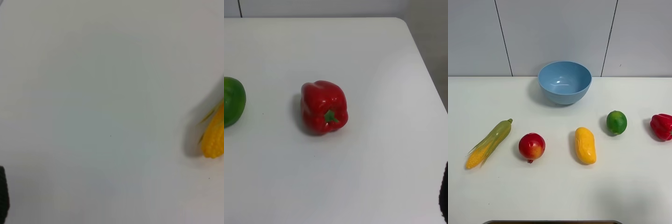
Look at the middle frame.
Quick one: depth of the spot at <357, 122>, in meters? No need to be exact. About 0.47 m.
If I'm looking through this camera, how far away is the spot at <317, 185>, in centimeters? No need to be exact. About 39 cm.
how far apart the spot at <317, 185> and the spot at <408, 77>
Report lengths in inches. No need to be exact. About 11 in.
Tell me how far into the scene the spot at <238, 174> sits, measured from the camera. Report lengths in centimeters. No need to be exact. About 39 cm.
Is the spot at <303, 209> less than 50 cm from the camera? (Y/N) Y.
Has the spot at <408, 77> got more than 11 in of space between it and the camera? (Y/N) Y.
